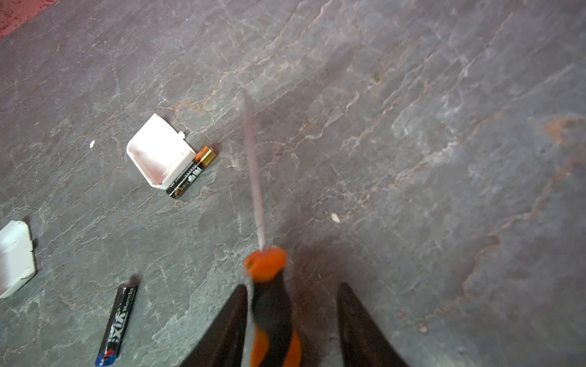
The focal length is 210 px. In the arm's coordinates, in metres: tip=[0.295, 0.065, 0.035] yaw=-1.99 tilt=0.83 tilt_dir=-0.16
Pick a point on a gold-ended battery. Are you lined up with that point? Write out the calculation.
Gold-ended battery: at (191, 171)
Spot straight below the gripper: (300, 286)
Error right in the image ≈ -0.077 m
Error up in the image ≈ 0.071 m
Image right, in the arm's axes = (cos(yaw), sin(yaw)) = (cos(-1.99), sin(-1.99)) = (-0.407, -0.913)
Image up, in the arm's axes = (-sin(yaw), cos(yaw)) = (0.913, -0.407)
Move = error right × image right + error up × image up = -0.077 × (-0.407, -0.913) + 0.071 × (0.913, -0.407) = (0.096, 0.041) m
New position = tip + move = (0.295, 0.065) + (0.096, 0.041) = (0.391, 0.106) m
Length of the move = √(0.096² + 0.041²) = 0.104 m
Lined up (within 0.02 m)? 0.104 ≥ 0.02, so no
